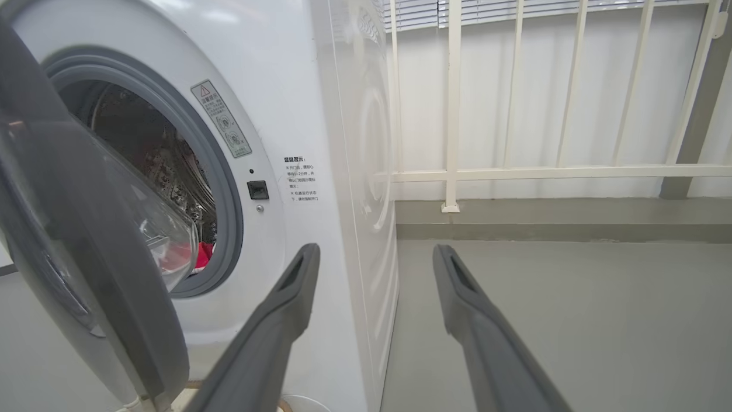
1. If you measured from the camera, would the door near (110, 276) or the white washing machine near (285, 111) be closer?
the door
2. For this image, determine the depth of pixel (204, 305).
43.0 cm
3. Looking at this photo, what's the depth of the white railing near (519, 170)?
120.4 cm
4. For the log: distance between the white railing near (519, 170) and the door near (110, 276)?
131.9 cm
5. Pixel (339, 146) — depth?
31.1 cm
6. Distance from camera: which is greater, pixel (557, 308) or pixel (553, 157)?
pixel (553, 157)
